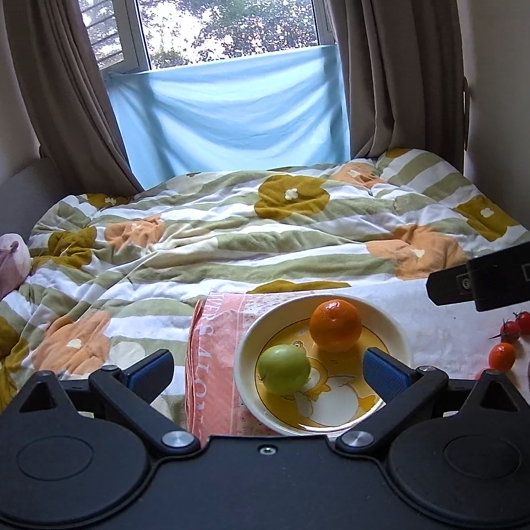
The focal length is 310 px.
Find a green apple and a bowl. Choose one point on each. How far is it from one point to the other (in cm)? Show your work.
Green apple: pixel (284, 367), depth ≈ 29.9 cm
Bowl: pixel (336, 398), depth ≈ 31.0 cm
Difference across the image ≈ 7.2 cm
Depth difference = 31.0 − 29.9 = 1.1 cm
Total distance = √(difference across the image² + depth difference²) = √(7.2² + 1.1²) = 7.3 cm
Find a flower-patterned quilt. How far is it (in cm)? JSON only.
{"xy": [121, 271], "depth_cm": 90.6}
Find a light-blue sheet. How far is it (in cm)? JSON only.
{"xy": [266, 111], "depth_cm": 133.9}
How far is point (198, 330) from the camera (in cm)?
41.3
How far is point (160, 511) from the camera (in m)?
0.040
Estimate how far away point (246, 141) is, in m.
1.429
